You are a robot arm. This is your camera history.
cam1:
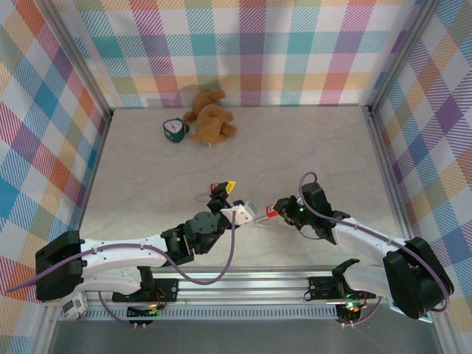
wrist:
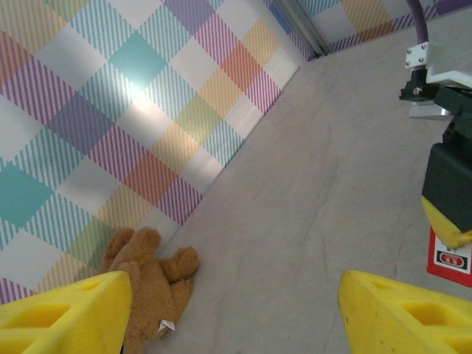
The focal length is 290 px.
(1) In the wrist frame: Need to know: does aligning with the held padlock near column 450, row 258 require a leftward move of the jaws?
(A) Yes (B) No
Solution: (B)
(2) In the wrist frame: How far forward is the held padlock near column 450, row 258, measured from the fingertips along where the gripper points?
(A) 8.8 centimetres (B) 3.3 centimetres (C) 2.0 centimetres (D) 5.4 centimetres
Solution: (A)
